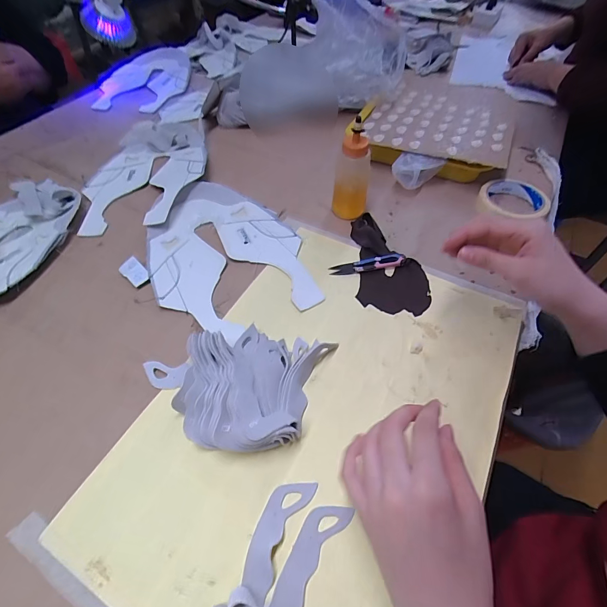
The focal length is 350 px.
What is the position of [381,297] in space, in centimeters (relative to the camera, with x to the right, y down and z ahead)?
(9.7, -0.8, 43.3)

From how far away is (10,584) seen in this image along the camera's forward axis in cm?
27.2

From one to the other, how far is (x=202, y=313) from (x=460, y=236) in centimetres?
29.5

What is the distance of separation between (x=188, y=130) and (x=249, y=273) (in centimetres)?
35.8

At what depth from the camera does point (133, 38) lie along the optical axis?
0.641m

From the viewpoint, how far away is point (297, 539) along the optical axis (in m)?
0.287

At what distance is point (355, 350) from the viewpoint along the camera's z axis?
39.1 cm

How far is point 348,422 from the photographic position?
343 millimetres

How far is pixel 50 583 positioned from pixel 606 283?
1.374 metres

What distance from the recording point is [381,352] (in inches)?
15.40

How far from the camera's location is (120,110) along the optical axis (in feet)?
2.394

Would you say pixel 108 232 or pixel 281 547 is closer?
pixel 281 547

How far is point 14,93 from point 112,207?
1.427 feet

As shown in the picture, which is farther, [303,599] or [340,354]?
[340,354]

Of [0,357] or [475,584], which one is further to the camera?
[0,357]

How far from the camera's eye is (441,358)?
386 mm

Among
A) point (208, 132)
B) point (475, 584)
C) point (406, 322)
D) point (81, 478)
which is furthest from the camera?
point (208, 132)

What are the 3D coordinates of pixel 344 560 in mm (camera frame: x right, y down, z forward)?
(33, 207, 279)

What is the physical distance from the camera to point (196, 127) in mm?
654

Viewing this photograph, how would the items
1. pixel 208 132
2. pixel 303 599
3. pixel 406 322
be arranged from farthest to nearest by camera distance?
pixel 208 132
pixel 406 322
pixel 303 599

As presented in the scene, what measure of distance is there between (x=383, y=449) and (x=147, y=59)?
99.4cm

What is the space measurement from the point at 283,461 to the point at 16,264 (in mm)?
422

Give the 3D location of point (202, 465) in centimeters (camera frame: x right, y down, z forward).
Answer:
(-9.3, 15.0, 32.2)
